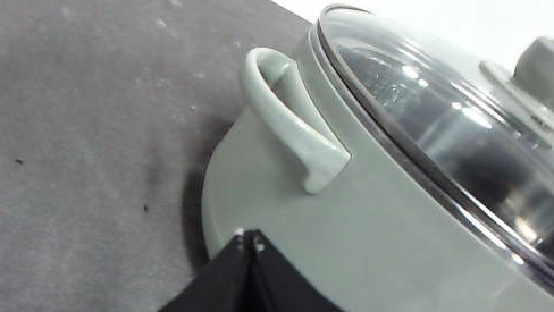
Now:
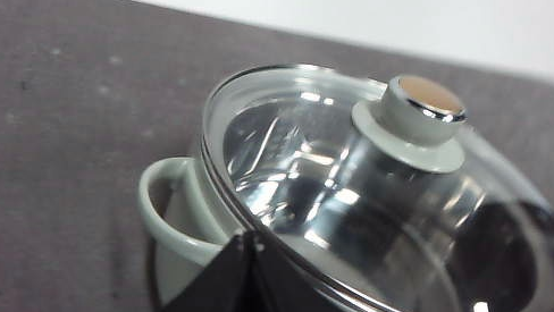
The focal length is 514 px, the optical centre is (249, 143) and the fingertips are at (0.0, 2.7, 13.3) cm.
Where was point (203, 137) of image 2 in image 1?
[318, 33]
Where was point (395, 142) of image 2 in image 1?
[531, 102]
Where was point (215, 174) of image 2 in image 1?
[332, 69]
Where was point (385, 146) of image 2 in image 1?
[524, 101]
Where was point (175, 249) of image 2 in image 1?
[276, 127]
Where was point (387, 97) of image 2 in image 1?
[534, 50]
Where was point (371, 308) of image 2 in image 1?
[497, 236]
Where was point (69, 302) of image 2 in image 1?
[97, 198]
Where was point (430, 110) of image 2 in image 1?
out of view
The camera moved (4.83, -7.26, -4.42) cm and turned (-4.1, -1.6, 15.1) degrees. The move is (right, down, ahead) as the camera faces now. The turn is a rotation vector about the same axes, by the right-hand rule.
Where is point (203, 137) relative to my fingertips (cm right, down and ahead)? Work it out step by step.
Same point in image 1: (318, 33)
Lens distortion: small
Without the rotation = (318, 33) rotated by (4.1, 1.6, -15.1) degrees = (297, -23)
Shift in y = -23 - 137 = -160 px
Pixels from centre = -23 - 143 = -166 px
Depth = (focal length * move down - pixels from centre * move ahead) / shift = (514 * (-7.26) - (-166) * (-4.42)) / (-160) = (-3731.64 - 733.72) / (-160) = -4465.36 / (-160) = 27.9 cm
Right of the camera = (x - centre x) * depth / focal length = (203 - 249) * 27.9 / 514 = -2.5 cm
Down from the camera = (y - centre y) * depth / focal length = (137 - 143) * 27.9 / 514 = -0.3 cm
From the fingertips = (right, down, depth) - fingertips = (-2.5, -0.3, 27.9) - (0.0, 2.7, 13.3) = (-2.5, -3.0, 14.6) cm
Between the fingers? no
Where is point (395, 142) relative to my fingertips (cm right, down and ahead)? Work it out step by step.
Same point in image 1: (531, 102)
Lens distortion: small
Without the rotation = (531, 102) rotated by (4.1, 1.6, -15.1) degrees = (528, -12)
Shift in y = -12 - 142 = -154 px
Pixels from centre = -12 - 143 = -155 px
Depth = (focal length * move down - pixels from centre * move ahead) / shift = (514 * (-7.26) - (-155) * (-4.42)) / (-154) = (-3731.64 - 685.1) / (-154) = -4416.74 / (-154) = 28.7 cm
Right of the camera = (x - centre x) * depth / focal length = (395 - 249) * 28.7 / 514 = 8.2 cm
Down from the camera = (y - centre y) * depth / focal length = (142 - 143) * 28.7 / 514 = -0.1 cm
From the fingertips = (right, down, depth) - fingertips = (8.2, -0.1, 28.7) - (0.0, 2.7, 13.3) = (8.2, -2.8, 15.4) cm
Between the fingers? no
